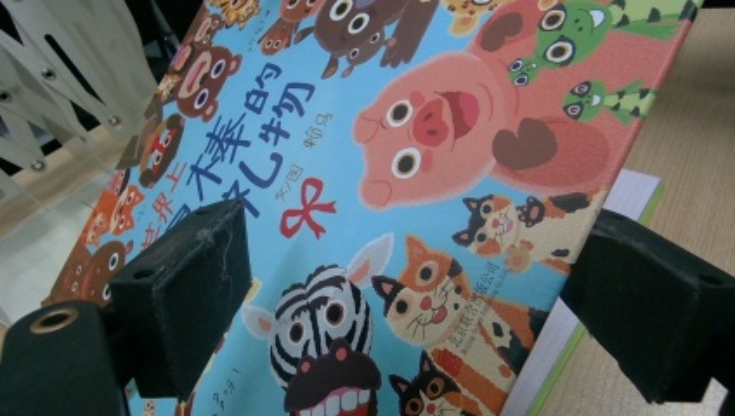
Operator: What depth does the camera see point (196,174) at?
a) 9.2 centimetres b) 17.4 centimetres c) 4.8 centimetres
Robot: b
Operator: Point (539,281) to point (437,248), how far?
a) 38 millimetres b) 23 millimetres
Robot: b
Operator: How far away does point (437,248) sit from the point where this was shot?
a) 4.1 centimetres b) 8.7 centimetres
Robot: b
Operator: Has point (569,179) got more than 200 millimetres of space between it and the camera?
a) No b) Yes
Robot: a
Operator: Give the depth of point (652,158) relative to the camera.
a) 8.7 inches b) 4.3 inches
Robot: a
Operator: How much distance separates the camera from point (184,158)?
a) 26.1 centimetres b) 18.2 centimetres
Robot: b
